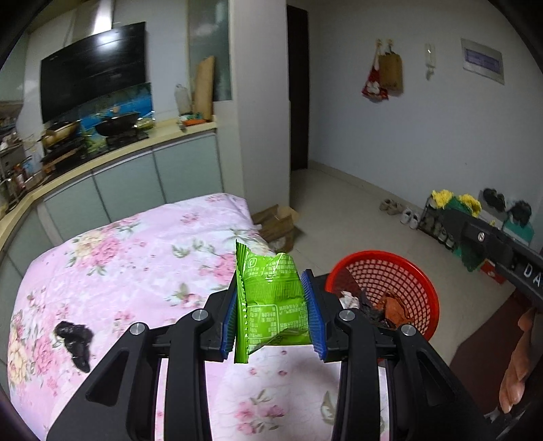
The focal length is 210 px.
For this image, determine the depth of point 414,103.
119.9 centimetres

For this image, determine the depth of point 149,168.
95.8 centimetres

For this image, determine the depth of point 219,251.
34.4 centimetres

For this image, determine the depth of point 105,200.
86.1 centimetres

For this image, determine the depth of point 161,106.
123.2 centimetres

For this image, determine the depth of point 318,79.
183.1 centimetres

